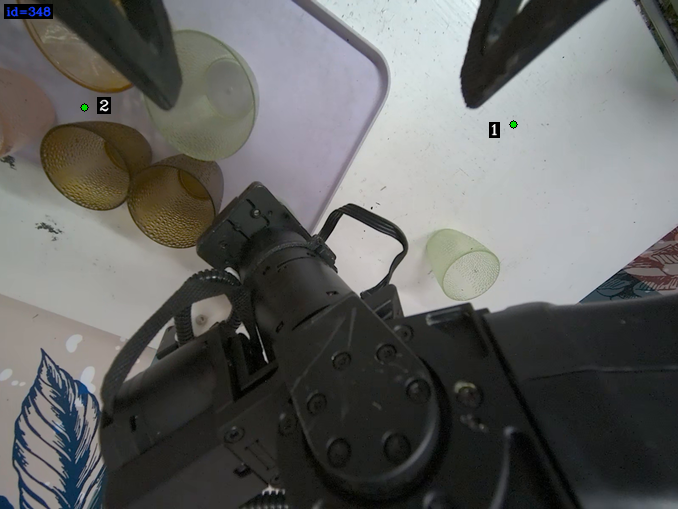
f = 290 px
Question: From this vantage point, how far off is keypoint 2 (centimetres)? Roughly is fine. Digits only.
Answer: 29

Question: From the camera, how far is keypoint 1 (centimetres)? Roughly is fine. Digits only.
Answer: 37

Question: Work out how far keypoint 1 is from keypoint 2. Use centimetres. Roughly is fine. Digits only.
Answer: 49

